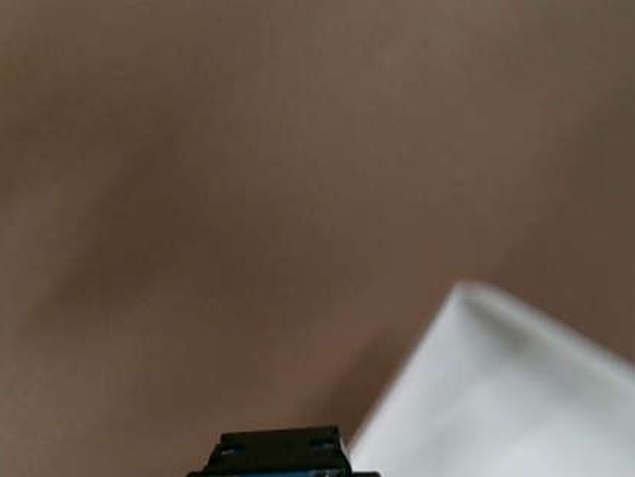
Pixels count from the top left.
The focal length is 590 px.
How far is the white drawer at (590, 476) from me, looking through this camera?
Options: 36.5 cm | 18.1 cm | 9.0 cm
36.5 cm
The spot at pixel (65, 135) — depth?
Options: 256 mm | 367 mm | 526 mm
367 mm
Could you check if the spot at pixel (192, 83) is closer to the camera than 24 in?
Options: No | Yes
Yes
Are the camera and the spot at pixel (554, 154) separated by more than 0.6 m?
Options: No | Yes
No
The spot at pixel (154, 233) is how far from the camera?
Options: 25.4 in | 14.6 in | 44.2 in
14.6 in
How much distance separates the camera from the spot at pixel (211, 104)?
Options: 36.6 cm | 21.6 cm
36.6 cm
